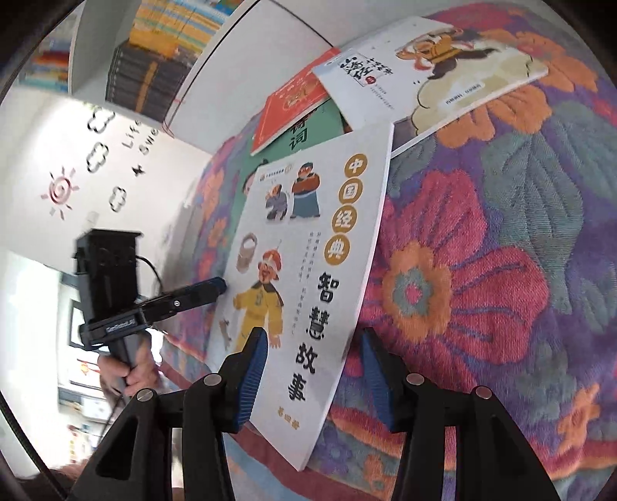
### Give me the range from the camera to pixel [354, 201]. Use cm. No need to be exact.
14 cm.

### Give me the range from the camera to pixel [438, 370]. Use cm. No need to be exact.
8 cm.

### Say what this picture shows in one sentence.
A black two-fingered gripper is positioned over an illustrated Chinese book lying with other books on a colourful floral cloth.

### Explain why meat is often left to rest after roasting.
Resting lets the juices settle back through the meat, so less is lost when it is cut.

### Give me the depth of pixel [198, 291]. Use cm. No need to be exact.
19 cm.

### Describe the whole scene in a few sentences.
Several thin books with Chinese writing on their covers lie on a purple cloth with large pink and orange flowers. Two black gripper fingers reach in from the bottom of the view, and a hand holding another black device is visible at the left. Behind them are a white wall with cloud and sun drawings and some shelves holding books or similar items.

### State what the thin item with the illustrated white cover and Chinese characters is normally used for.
It is a book, normally used for reading.

### In this photo, does the white storybook at [308, 247] lie less than 30 cm from the point the shot was taken from?
Yes.

